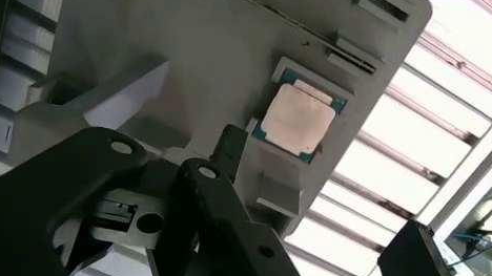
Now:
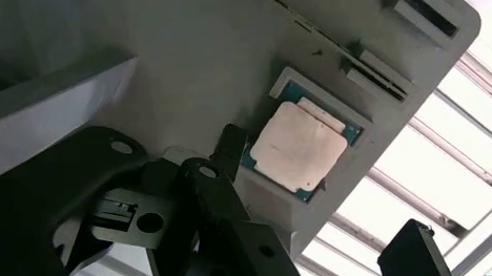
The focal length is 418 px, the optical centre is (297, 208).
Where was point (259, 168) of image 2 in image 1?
[268, 138]
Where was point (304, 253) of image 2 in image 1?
[311, 208]
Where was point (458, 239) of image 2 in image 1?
[439, 187]
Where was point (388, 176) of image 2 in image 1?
[373, 138]
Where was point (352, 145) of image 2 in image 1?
[340, 114]
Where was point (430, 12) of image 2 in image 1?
[386, 4]
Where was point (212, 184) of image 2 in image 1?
on the gripper
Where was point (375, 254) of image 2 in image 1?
[371, 205]
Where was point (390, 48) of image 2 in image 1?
[362, 35]
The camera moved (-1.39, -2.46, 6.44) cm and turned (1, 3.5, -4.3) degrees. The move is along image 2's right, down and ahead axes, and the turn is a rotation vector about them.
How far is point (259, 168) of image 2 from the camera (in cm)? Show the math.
Match in image 1: (268, 138)
Lens distortion: small
Without the rotation = (268, 138) rotated by (-1, -3.5, 4.3) degrees = (247, 142)
Parallax in y = 142 - 168 = -26 px
Pixels from centre = 142 - 208 = -66 px
Depth = (focal length × move down - pixels from centre × move ahead) / parallax = (418 × (-2.46) - (-66) × 6.44) / (-26) = (-1028.28 - (-425.04)) / (-26) = -603.24 / (-26) = 23.2 cm
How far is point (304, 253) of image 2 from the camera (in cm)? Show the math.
Match in image 1: (311, 208)
Lens distortion: small
Without the rotation = (311, 208) rotated by (-1, -3.5, 4.3) degrees = (285, 215)
Parallax in y = 215 - 253 = -38 px
Pixels from centre = 215 - 208 = 7 px
Depth = (focal length × move down - pixels from centre × move ahead) / parallax = (418 × (-2.46) - 7 × 6.44) / (-38) = (-1028.28 - 45.08) / (-38) = -1073.36 / (-38) = 28.2 cm
